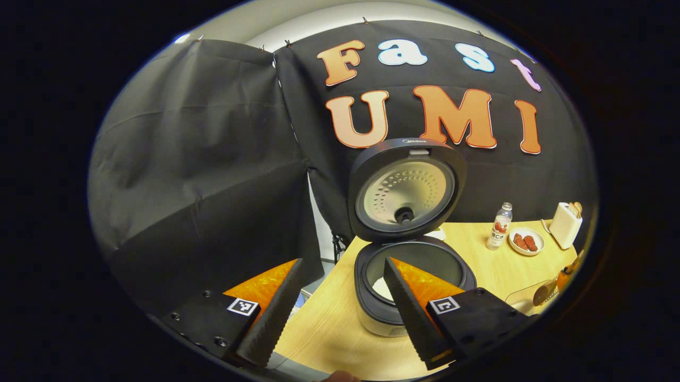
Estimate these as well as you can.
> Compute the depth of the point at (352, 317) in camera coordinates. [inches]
About 12.4 in.
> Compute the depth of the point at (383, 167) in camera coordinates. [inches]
About 9.8 in.
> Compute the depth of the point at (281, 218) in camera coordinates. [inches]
About 32.9 in.
